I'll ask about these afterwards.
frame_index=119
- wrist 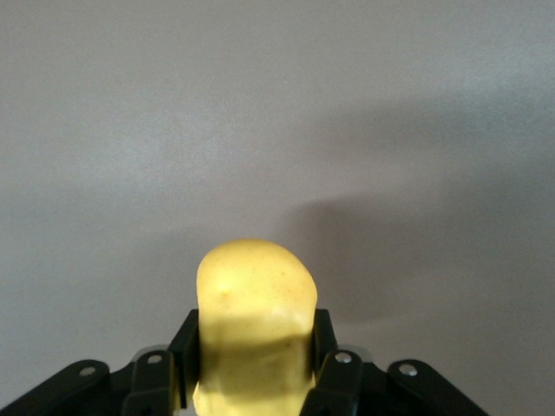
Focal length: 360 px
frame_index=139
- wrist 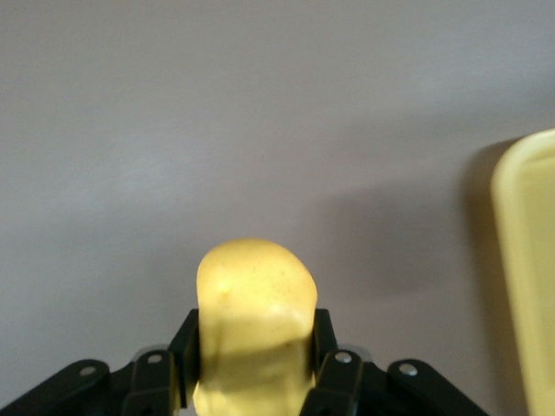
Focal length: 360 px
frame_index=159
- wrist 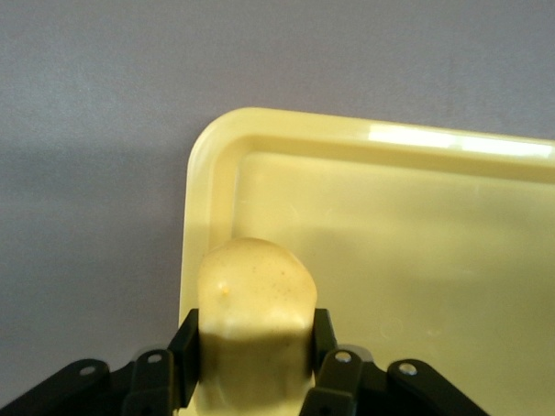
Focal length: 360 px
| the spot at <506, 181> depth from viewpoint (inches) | 8.8 |
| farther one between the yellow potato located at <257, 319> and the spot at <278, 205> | spot at <278, 205> |
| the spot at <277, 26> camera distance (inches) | 8.4 |
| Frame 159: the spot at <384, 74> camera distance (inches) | 8.5 |
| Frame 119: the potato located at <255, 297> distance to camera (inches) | 5.5 |
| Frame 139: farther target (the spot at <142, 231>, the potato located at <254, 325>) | spot at <142, 231> |
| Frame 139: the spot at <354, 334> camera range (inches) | 12.0 |
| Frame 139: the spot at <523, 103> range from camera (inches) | 10.5 |
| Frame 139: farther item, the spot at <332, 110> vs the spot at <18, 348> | spot at <18, 348> |
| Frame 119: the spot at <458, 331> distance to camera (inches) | 9.9 |
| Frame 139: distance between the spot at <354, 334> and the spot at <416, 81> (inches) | 8.4 |
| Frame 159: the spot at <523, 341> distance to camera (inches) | 9.3 |
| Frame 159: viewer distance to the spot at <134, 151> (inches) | 9.0 |
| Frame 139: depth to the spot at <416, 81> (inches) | 10.7 |
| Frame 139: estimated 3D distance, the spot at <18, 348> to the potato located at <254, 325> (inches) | 13.0 |
